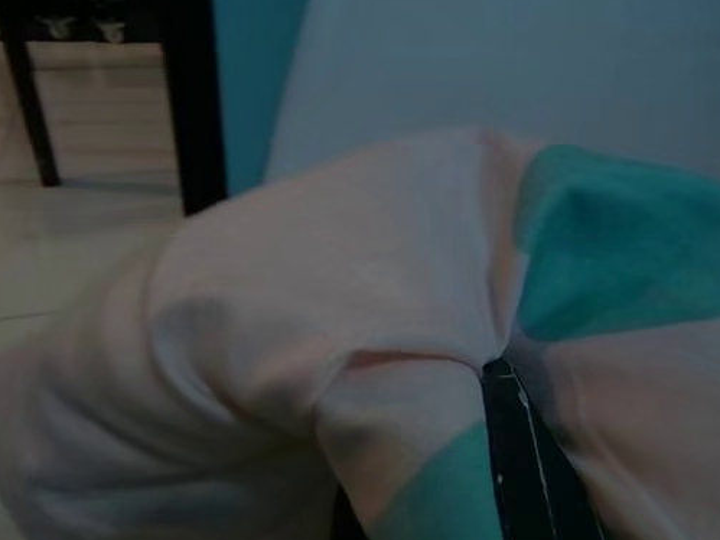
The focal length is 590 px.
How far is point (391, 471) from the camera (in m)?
0.065
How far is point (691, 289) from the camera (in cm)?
9.6
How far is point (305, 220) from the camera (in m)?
0.098
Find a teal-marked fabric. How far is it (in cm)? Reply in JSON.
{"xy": [634, 244], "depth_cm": 9.8}
